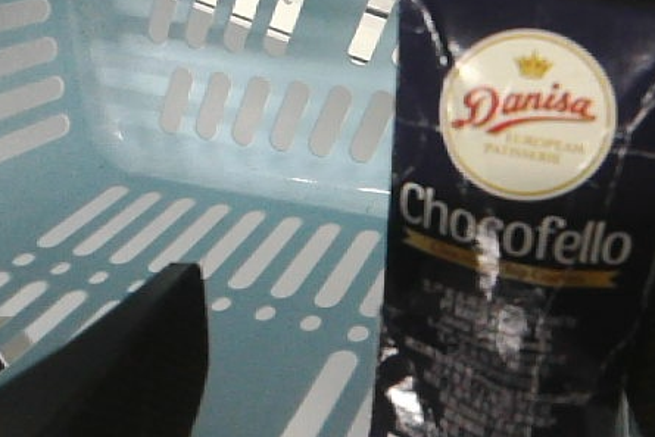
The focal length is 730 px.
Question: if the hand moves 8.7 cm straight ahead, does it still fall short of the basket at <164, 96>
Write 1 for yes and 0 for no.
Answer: 1

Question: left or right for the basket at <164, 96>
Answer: Left.

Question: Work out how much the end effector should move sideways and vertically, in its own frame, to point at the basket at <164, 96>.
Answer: Left 10.4 cm, then down 2.8 cm.

